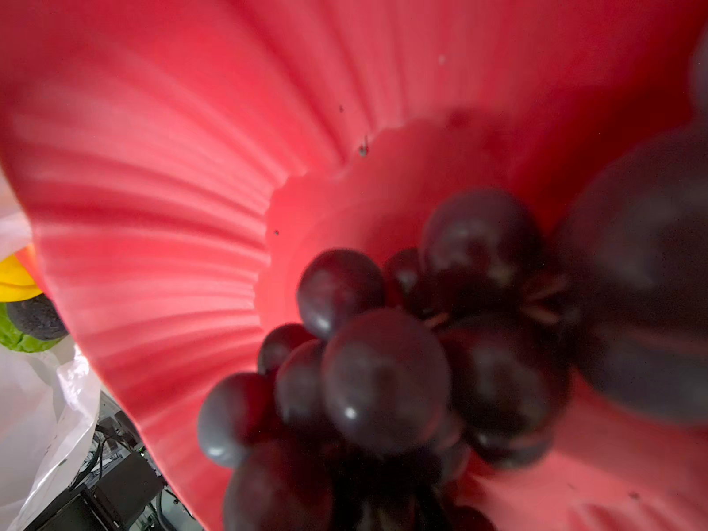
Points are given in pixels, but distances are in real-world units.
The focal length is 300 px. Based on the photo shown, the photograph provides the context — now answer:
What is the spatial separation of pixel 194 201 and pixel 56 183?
37 millimetres

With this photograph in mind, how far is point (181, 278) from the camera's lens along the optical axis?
118 millimetres

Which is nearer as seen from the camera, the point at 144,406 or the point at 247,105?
the point at 247,105

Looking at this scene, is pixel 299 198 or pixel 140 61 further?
pixel 299 198

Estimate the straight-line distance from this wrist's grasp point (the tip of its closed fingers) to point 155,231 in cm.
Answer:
9.7

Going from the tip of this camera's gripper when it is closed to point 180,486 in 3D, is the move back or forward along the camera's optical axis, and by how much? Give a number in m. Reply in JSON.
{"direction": "forward", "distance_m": 0.045}

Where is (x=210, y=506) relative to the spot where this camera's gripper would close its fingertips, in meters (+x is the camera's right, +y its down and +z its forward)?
(-0.069, 0.056, 0.047)

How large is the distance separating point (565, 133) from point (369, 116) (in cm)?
3.8

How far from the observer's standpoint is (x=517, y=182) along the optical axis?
0.213 feet

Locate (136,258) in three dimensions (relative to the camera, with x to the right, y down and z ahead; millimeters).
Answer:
(-82, -2, 110)

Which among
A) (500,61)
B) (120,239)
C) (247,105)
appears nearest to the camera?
(500,61)

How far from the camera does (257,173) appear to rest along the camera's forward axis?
0.295 ft

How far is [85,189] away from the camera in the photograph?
91mm

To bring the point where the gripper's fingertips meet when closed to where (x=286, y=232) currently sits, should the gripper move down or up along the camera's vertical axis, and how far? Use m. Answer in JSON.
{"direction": "up", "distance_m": 0.065}

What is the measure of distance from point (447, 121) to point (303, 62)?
0.032 metres

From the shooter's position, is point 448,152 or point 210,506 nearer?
point 448,152

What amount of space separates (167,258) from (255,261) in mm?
34

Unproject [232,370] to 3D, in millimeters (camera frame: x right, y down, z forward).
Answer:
(-59, 47, 140)

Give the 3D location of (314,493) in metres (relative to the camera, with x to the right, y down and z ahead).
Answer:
(-0.008, 0.043, 0.059)

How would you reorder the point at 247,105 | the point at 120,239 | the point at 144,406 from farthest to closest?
the point at 144,406 → the point at 120,239 → the point at 247,105

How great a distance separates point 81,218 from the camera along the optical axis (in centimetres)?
9.5

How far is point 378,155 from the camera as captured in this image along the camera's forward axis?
7.4 centimetres

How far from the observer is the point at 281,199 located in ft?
0.311

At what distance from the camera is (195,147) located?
8.5 centimetres

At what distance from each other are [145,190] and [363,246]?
7.3 centimetres

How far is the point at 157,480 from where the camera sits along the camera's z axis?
1.181ft

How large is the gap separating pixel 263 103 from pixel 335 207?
30 millimetres
